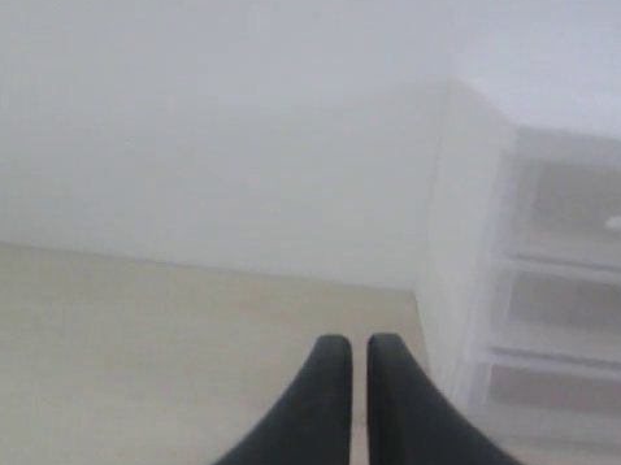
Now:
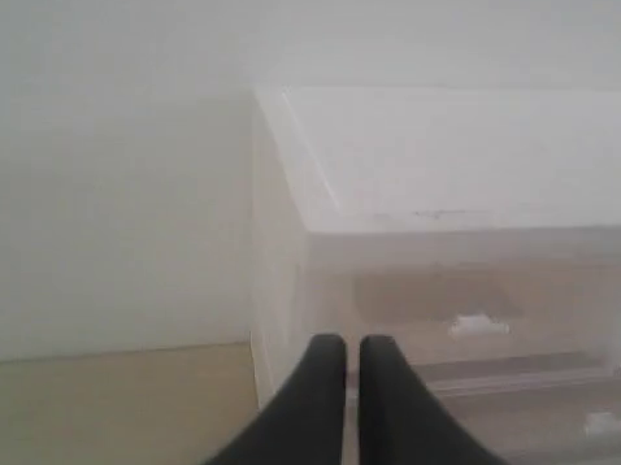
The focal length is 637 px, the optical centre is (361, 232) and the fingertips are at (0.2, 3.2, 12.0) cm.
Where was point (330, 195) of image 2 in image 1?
[528, 116]
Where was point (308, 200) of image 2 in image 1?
[513, 115]
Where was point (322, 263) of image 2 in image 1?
[524, 150]
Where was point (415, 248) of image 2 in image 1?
[593, 146]
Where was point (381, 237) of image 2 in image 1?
[570, 133]
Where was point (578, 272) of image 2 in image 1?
out of view
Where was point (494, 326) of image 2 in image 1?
out of view
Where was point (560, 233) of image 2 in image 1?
out of view
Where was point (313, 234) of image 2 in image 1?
[520, 127]
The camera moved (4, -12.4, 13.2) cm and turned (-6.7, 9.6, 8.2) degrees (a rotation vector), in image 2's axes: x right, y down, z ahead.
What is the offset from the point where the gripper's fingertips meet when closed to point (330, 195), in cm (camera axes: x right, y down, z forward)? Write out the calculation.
In image 1: (528, 116)
Lens distortion: small
With the camera's turn undone = (528, 116) rotated by (6.7, -9.6, -8.2) degrees = (398, 26)
Shift in y = 26 − 195 = -169 px
Pixels from centre = 26 − 232 = -206 px
Depth = (focal length × move down − pixels from centre × move ahead) ÷ shift = (637 × (-12.4) − (-206) × 13.2) ÷ (-169) = (-7898.8 − (-2719.2)) ÷ (-169) = -5179.6 ÷ (-169) = 30.6 cm
Right of the camera = (x − centre x) × depth ÷ focal length = (330 − 361) × 30.6 ÷ 637 = -1.5 cm
Down from the camera = (y − centre y) × depth ÷ focal length = (195 − 232) × 30.6 ÷ 637 = -1.8 cm
Offset = (right, down, depth) − fingertips = (-1.5, -1.8, 30.6) − (0.2, 3.2, 12.0) = (-1.7, -5.0, 18.6) cm
Between the fingers? no
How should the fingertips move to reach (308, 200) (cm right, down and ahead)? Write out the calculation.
In image 1: (513, 115)
Lens distortion: small
With the camera's turn undone = (513, 115) rotated by (6.7, -9.6, -8.2) degrees = (383, 26)
Shift in y = 26 − 200 = -174 px
Pixels from centre = 26 − 232 = -206 px
Depth = (focal length × move down − pixels from centre × move ahead) ÷ shift = (637 × (-12.4) − (-206) × 13.2) ÷ (-174) = (-7898.8 − (-2719.2)) ÷ (-174) = -5179.6 ÷ (-174) = 29.8 cm
Right of the camera = (x − centre x) × depth ÷ focal length = (308 − 361) × 29.8 ÷ 637 = -2.5 cm
Down from the camera = (y − centre y) × depth ÷ focal length = (200 − 232) × 29.8 ÷ 637 = -1.5 cm
Offset = (right, down, depth) − fingertips = (-2.5, -1.5, 29.8) − (0.2, 3.2, 12.0) = (-2.7, -4.7, 17.8) cm
Between the fingers? no
